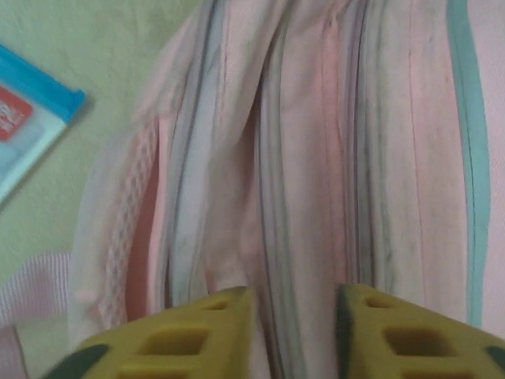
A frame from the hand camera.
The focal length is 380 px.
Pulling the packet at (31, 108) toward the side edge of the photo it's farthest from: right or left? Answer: right
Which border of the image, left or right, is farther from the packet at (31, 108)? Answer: right
